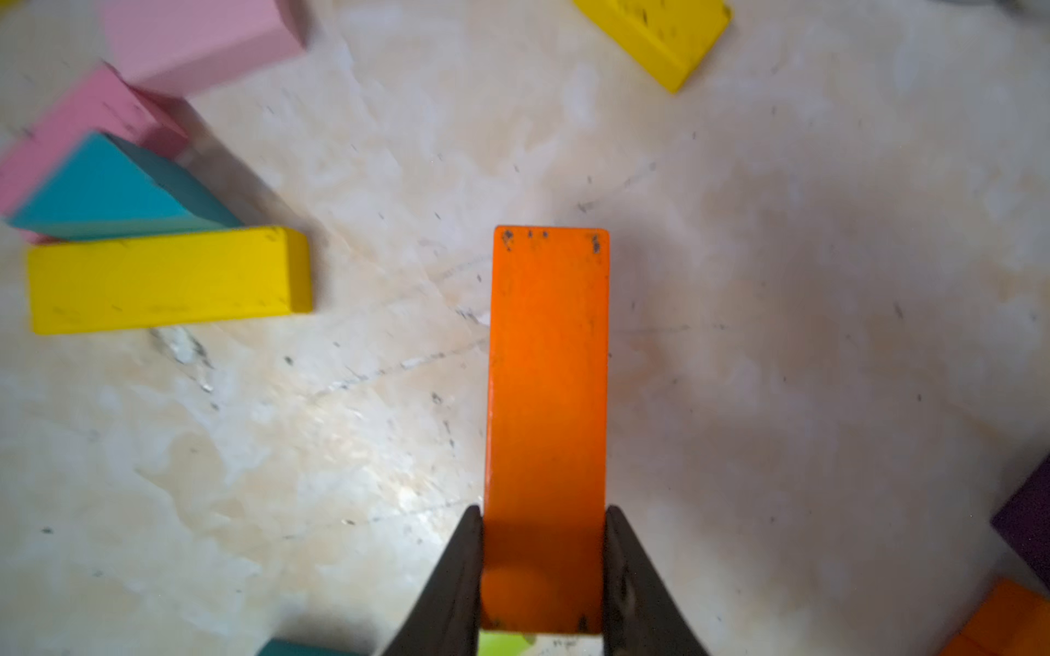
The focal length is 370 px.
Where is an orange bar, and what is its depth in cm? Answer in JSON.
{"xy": [548, 349], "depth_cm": 9.0}
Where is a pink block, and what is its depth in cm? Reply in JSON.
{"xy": [184, 46], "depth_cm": 13.7}
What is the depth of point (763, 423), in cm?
15.3
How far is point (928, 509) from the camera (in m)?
0.155
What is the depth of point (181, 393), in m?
0.146
